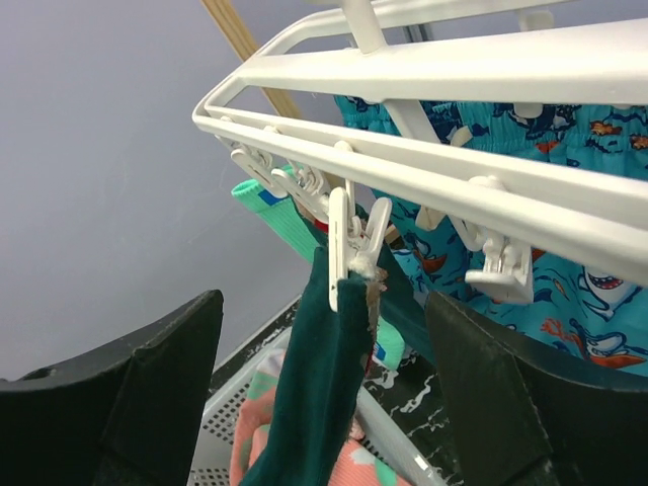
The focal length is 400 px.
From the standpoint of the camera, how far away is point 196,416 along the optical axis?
117 mm

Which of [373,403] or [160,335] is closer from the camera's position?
[160,335]

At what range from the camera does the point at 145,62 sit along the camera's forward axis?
0.484 metres

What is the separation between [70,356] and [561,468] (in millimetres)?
752

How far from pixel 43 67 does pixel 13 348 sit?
414mm

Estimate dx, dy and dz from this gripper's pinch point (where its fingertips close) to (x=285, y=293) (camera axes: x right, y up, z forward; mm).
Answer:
(-83, -71, 637)

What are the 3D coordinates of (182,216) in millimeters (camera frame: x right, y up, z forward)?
(-224, 48, 609)

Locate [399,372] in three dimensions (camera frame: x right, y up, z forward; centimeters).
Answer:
(10.5, -18.4, 58.4)

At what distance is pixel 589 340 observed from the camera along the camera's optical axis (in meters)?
0.330

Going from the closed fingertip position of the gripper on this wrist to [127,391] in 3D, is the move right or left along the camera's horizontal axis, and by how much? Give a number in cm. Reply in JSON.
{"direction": "left", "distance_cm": 3.8}

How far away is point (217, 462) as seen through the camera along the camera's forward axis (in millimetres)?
572

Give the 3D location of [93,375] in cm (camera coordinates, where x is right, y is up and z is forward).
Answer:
(-4.2, -2.3, 7.1)

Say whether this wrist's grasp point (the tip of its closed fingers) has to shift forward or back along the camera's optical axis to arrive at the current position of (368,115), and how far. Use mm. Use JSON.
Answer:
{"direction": "forward", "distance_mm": 155}

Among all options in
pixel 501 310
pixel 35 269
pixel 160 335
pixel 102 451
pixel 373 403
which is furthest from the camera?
pixel 35 269

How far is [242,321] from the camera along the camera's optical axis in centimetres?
77.4

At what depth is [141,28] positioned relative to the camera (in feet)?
1.525

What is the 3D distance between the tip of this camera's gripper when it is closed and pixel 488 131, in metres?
0.153

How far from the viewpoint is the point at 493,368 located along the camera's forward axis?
88 mm

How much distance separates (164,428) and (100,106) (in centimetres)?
51.0

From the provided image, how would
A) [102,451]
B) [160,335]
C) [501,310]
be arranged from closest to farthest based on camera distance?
[102,451]
[160,335]
[501,310]

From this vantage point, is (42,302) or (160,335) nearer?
(160,335)

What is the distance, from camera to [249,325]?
0.788 meters

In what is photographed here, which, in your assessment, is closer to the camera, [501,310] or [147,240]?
[501,310]

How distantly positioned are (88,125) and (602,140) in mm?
536

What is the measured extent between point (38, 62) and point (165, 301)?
0.383 m

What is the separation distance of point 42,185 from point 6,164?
42 mm

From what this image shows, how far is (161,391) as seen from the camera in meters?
0.093
